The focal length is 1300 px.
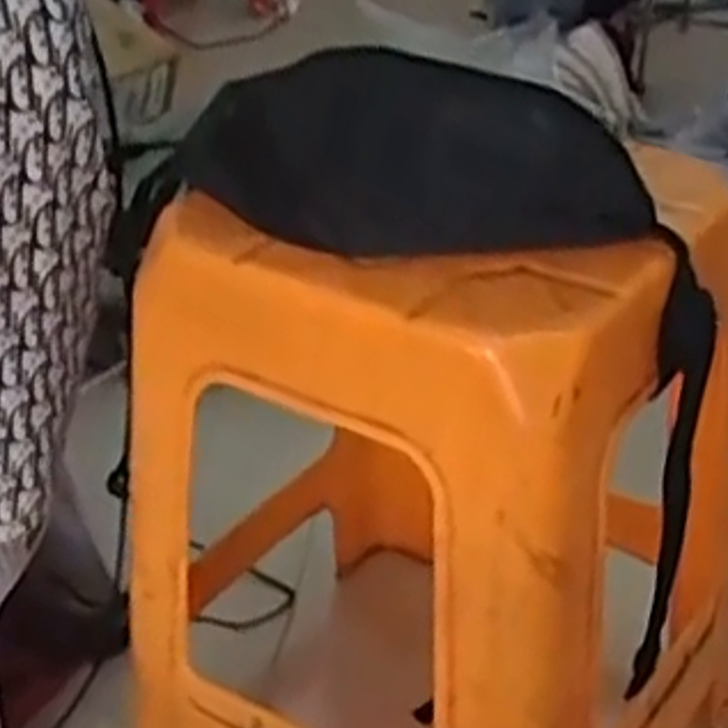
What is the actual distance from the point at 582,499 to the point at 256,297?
0.21 meters

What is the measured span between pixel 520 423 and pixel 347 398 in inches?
3.99

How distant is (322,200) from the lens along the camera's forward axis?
0.74 metres

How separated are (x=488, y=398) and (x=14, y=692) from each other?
1.853 feet

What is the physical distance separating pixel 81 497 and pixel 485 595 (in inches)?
21.15

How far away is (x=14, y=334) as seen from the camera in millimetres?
816

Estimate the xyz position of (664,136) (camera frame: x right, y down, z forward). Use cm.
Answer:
(48.9, -36.8, 214.0)

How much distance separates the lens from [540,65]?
2033 mm

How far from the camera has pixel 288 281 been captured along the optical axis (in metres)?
0.72

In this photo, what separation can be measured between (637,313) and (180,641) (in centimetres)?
39.8

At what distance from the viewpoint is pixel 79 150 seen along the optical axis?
814 mm

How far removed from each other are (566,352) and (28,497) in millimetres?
428

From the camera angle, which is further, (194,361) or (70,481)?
(70,481)

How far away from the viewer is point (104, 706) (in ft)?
3.63

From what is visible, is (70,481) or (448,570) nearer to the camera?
(448,570)

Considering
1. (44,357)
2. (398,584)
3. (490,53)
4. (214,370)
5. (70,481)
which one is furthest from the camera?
(490,53)

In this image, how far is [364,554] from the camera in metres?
1.27

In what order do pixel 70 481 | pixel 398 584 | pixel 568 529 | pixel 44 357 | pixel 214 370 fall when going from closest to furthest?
1. pixel 568 529
2. pixel 214 370
3. pixel 44 357
4. pixel 70 481
5. pixel 398 584

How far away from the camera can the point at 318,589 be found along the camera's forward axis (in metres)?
1.26

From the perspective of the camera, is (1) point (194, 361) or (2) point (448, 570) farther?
(1) point (194, 361)

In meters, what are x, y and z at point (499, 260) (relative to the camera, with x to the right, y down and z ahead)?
(0.075, -0.057, 0.722)

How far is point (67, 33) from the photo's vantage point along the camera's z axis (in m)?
0.77

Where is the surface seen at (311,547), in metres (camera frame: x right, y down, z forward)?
(-0.049, 0.171, 1.205)
